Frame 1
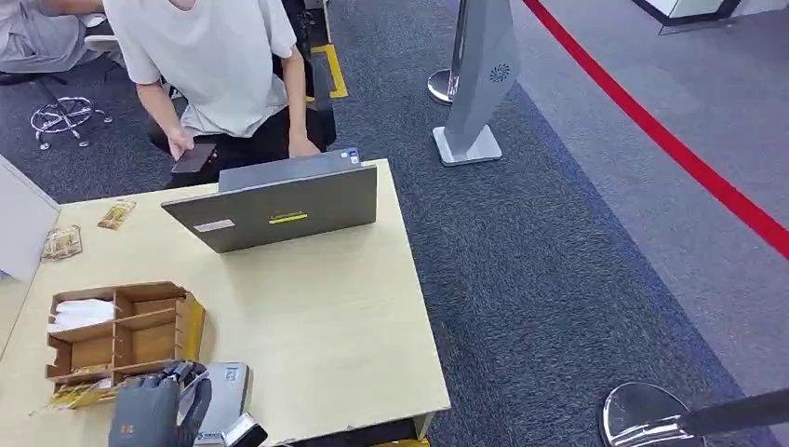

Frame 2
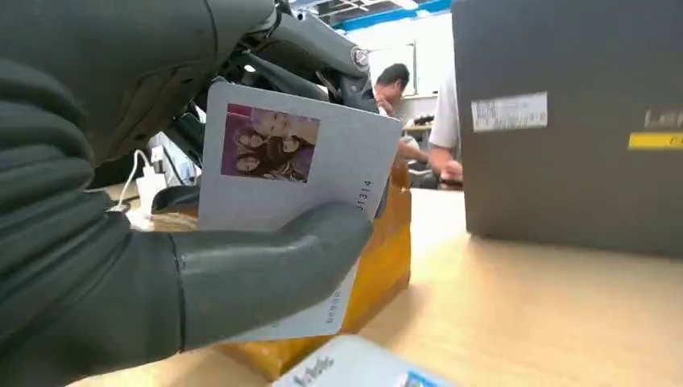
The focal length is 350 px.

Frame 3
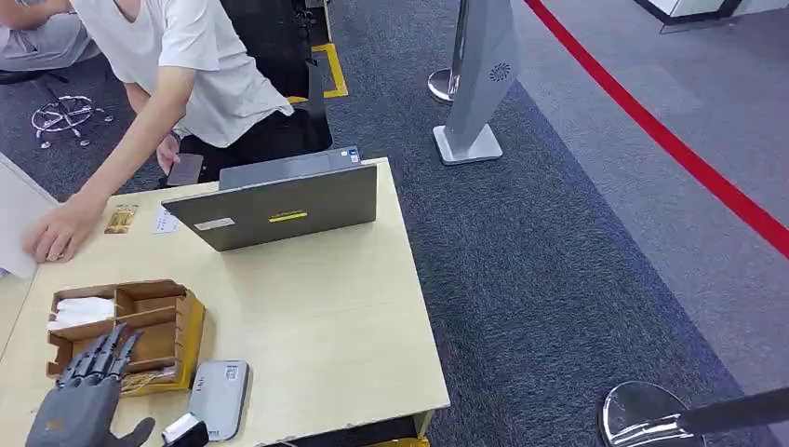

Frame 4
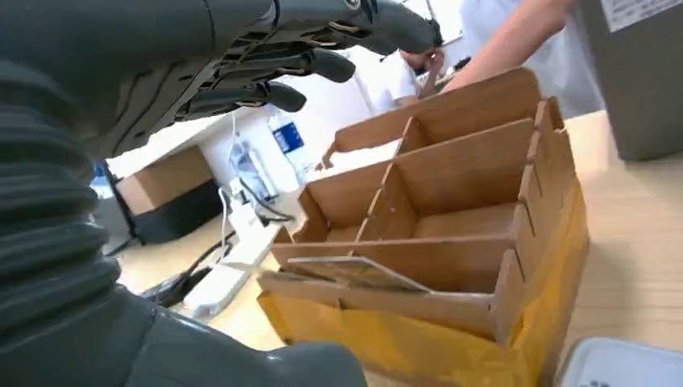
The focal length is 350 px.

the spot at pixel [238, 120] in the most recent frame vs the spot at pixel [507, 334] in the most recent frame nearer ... The spot at pixel [507, 334] in the most recent frame.
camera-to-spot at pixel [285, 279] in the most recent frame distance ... 23.6 cm.
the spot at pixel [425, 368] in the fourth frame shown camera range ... 18.1 cm.
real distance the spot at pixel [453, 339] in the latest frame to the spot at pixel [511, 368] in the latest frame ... 2.5 cm.
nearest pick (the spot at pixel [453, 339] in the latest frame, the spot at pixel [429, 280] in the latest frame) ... The spot at pixel [453, 339] in the latest frame.
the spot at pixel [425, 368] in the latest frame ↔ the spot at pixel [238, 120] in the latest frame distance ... 76.6 cm.
